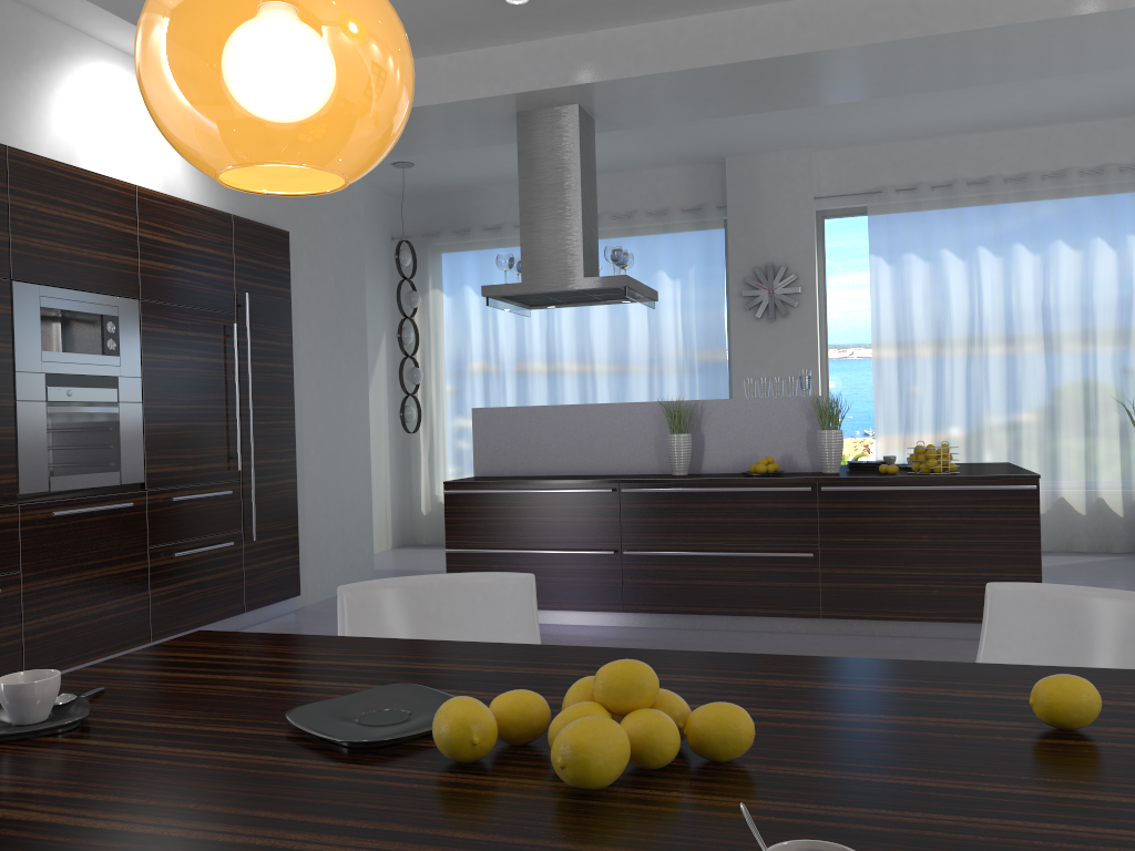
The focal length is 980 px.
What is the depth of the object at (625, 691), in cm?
121.4
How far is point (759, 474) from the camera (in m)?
5.615
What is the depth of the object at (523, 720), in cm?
125.7
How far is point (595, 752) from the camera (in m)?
1.064
